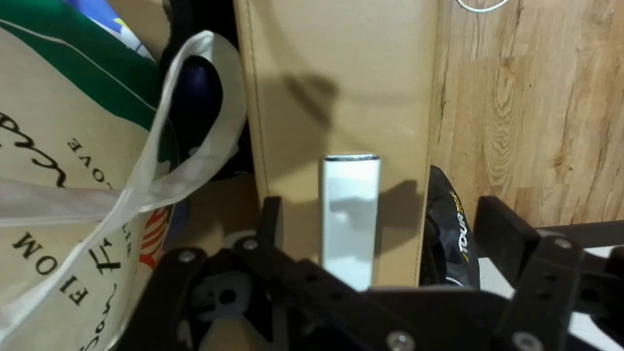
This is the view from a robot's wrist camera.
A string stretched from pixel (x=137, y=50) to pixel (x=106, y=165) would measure 194 mm.
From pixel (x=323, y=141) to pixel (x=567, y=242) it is 116 mm.
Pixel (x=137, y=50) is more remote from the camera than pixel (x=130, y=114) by 89 mm.
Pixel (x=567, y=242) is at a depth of 117 mm.
